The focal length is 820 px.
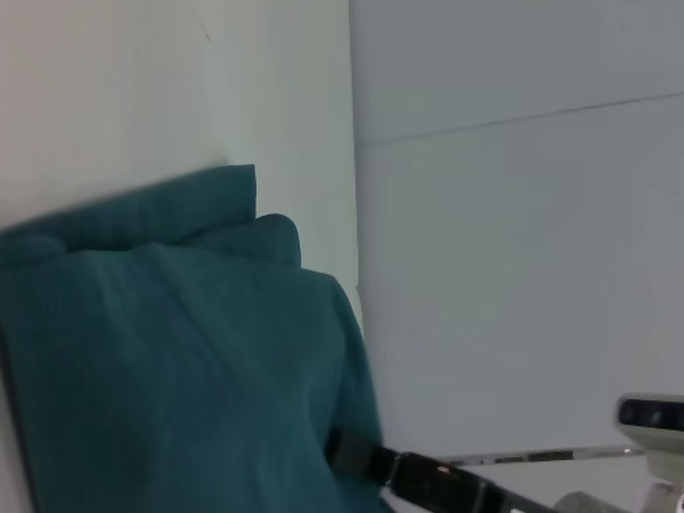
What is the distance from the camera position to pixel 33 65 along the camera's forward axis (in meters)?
0.29

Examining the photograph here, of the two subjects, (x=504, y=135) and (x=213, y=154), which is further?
(x=504, y=135)

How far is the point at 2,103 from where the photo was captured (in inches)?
10.68

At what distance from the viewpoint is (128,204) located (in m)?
0.35

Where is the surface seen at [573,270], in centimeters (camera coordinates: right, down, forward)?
(24.0, 1.5, 87.0)

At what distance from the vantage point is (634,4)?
0.94m

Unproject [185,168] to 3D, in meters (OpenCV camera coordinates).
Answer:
(-0.081, -0.045, 0.426)

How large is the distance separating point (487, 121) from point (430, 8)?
17.7 centimetres

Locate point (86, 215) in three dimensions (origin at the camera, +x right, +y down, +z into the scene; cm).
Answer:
(-9.8, -1.6, 31.6)

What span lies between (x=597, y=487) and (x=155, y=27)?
61.8 centimetres

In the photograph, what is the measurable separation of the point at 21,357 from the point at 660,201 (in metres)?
0.75

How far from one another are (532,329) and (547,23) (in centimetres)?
35.9

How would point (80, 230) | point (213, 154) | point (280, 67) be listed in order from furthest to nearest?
point (280, 67) → point (213, 154) → point (80, 230)

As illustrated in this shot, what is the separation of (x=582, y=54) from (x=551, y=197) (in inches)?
6.79

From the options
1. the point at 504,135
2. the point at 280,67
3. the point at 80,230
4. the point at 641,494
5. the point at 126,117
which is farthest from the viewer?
the point at 504,135

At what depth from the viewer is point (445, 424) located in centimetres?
85.9

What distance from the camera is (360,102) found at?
1.01 meters

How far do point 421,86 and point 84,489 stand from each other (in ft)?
2.62

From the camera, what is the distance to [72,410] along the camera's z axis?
10.29 inches

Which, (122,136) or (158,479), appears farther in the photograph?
(122,136)

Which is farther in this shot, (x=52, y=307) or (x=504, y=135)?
(x=504, y=135)

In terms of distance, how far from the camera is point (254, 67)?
582mm

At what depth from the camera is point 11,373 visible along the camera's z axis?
260mm
